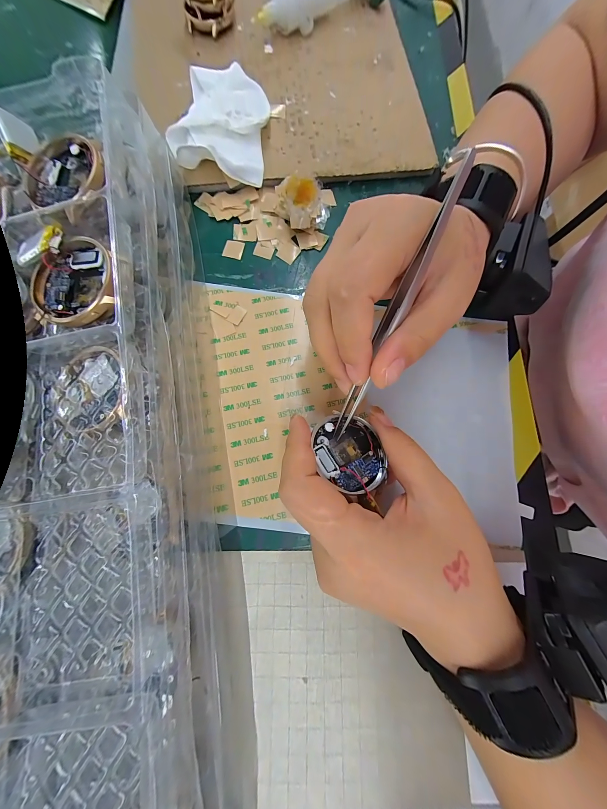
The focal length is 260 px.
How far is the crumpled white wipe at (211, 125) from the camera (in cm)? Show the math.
Opposite edges: (236, 62), (237, 181)
Physical size ≈ 9.9 cm
Size in pixels = √((237 − 236)² + (181 − 62)²) = 119 px
Distance from the camera = focal length × physical size / size in pixels = 260 × 9.9 / 119 = 21.6 cm
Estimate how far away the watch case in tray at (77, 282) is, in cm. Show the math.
Opposite edges: (73, 237), (73, 328)
Physical size ≈ 4.5 cm
Size in pixels = 328 − 237 = 91 px
Distance from the camera = focal length × physical size / size in pixels = 260 × 4.5 / 91 = 12.9 cm
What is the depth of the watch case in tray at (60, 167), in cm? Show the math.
Opposite edges: (25, 171), (105, 171)
Physical size ≈ 4.3 cm
Size in pixels = 105 − 25 = 80 px
Distance from the camera = focal length × physical size / size in pixels = 260 × 4.3 / 80 = 14.0 cm
